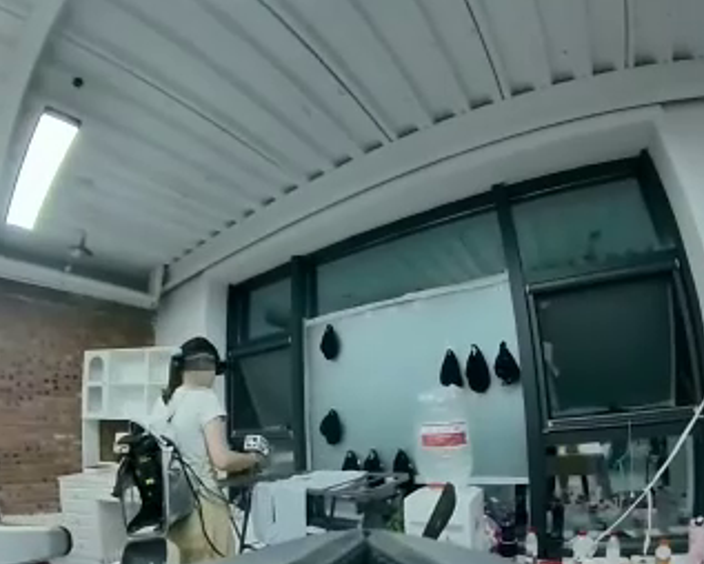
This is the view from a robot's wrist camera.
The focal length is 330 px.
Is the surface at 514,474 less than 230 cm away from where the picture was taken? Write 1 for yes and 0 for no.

1

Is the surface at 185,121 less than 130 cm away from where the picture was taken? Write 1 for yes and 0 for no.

0

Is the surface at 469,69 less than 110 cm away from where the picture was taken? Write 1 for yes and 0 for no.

0

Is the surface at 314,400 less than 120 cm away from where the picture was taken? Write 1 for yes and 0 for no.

0

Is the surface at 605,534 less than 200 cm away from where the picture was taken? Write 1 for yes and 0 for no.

1

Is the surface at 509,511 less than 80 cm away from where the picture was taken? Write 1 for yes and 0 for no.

0

